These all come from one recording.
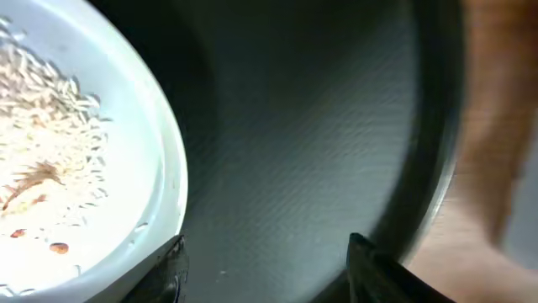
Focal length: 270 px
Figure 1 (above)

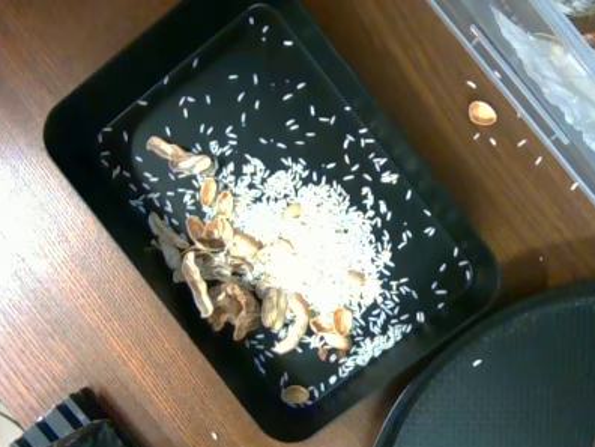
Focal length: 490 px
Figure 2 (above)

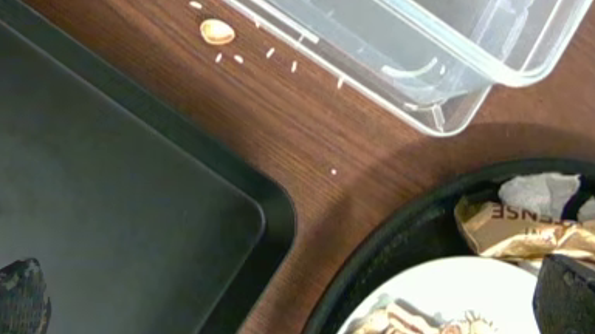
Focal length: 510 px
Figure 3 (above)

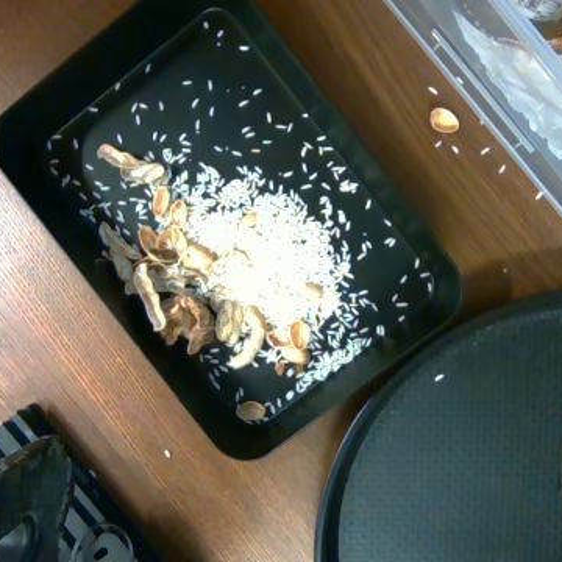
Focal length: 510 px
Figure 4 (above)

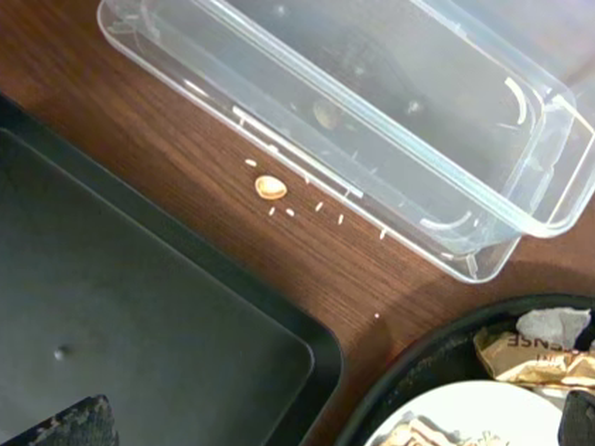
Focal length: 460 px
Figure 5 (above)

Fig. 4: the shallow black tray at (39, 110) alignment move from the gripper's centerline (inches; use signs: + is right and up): [-7.2, +1.1]
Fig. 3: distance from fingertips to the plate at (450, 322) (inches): 9.0
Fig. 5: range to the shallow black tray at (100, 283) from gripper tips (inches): 9.0
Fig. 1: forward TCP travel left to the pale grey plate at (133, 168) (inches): 2.3
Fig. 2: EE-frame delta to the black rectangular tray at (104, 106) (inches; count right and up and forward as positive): [-7.0, +1.1, +11.1]
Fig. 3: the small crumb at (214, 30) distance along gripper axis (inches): 8.8
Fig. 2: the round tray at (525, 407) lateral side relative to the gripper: right
